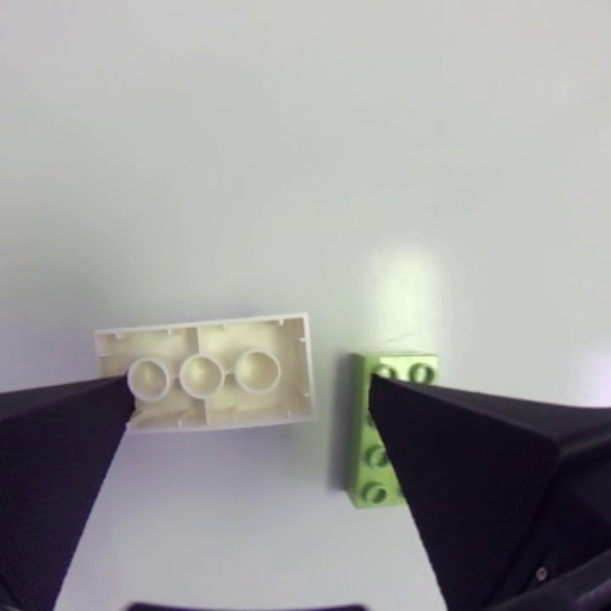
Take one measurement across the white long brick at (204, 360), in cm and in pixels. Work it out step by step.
Actual size ≈ 3.2 cm
Opposite edges: (201, 323), (210, 428)
Size in the image = sqrt((210 - 201)^2 + (428 - 323)^2) = 105 px
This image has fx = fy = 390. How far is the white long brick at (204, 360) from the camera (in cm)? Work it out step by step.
Depth = focal length * actual size / size in the image = 390 * 3.2 / 105 = 11.9 cm
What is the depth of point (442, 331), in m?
0.16
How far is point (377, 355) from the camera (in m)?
0.14
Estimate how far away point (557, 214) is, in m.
0.16
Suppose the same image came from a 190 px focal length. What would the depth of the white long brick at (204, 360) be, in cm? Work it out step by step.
Depth = focal length * actual size / size in the image = 190 * 3.2 / 105 = 5.8 cm
